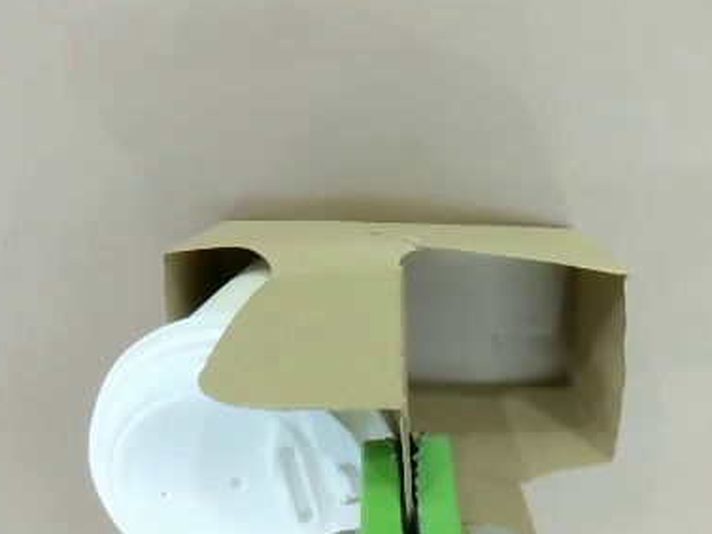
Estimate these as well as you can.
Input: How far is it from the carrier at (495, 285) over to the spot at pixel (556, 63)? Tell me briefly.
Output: It comes to 11.6 centimetres.
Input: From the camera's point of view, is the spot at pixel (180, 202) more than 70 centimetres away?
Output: No.
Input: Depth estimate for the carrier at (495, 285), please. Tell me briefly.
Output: I'd estimate 34.1 centimetres.
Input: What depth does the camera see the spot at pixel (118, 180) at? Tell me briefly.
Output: Around 34.3 centimetres.
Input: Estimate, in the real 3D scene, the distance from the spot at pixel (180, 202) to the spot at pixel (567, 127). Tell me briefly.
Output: Straight line: 19.8 centimetres.
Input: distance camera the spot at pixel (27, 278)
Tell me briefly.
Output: Roughly 35.6 centimetres from the viewpoint.
